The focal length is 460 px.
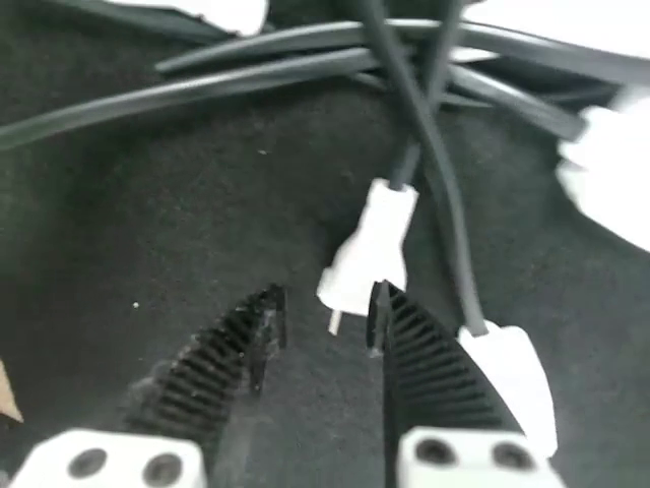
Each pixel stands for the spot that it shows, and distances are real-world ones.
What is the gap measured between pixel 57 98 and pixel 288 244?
69 mm

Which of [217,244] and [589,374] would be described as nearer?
[217,244]

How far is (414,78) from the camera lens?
4.03 inches

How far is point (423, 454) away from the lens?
0.246 ft

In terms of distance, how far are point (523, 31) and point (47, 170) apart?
120 millimetres

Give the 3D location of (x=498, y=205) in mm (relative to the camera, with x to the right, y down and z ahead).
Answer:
(48, -8, 124)

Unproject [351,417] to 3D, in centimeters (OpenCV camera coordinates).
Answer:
(1.3, 7.1, 18.2)

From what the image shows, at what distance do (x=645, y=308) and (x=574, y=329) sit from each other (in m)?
0.02

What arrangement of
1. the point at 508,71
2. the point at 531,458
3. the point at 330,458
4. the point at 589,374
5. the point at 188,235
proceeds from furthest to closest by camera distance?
1. the point at 330,458
2. the point at 589,374
3. the point at 188,235
4. the point at 508,71
5. the point at 531,458

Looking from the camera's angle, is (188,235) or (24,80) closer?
(24,80)

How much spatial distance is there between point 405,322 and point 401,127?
0.05m

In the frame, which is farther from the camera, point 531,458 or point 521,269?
point 521,269

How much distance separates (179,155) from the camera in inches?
4.72

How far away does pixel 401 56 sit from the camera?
0.321ft

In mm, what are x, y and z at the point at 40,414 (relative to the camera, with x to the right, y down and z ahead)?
(-116, 74, 192)

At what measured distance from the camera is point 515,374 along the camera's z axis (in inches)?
5.84

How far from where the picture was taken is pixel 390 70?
3.90 inches

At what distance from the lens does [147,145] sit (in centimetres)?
11.9

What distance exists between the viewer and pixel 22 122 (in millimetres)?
111

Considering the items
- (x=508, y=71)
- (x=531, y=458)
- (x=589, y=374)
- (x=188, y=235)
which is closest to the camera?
(x=531, y=458)

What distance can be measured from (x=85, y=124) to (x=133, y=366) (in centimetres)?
9.8

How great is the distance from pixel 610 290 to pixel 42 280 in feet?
0.58

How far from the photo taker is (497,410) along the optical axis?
0.283 feet
